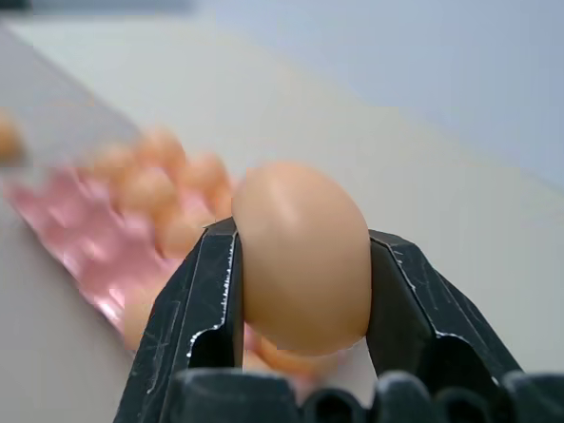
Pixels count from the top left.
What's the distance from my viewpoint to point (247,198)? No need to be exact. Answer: 9 cm.
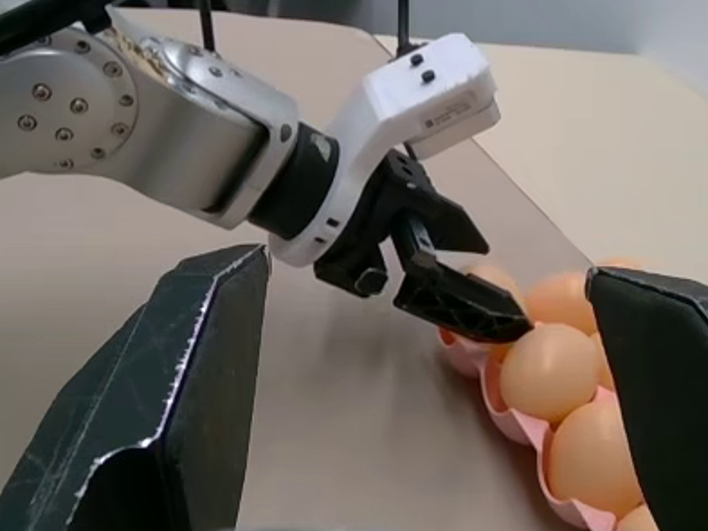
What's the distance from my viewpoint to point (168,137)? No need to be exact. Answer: 25 cm.
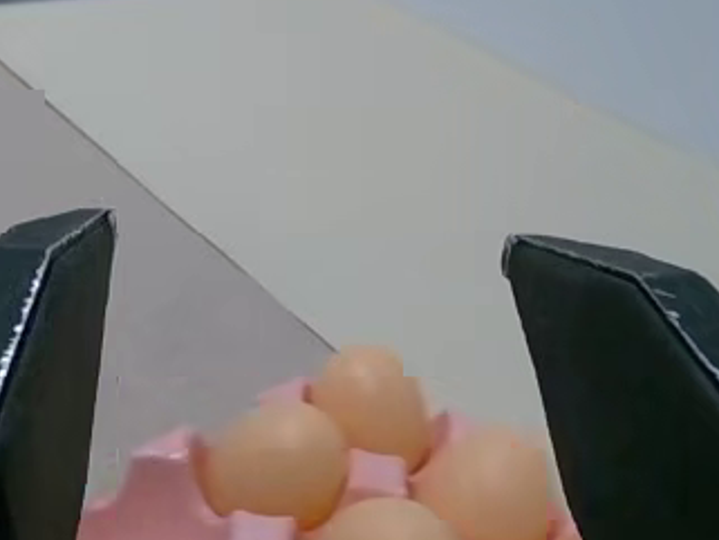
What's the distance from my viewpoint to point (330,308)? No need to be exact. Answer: 38 cm.
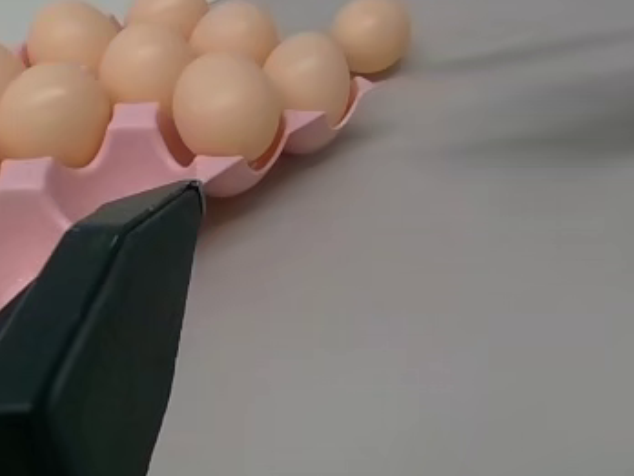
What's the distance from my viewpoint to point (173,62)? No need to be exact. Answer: 28 cm.
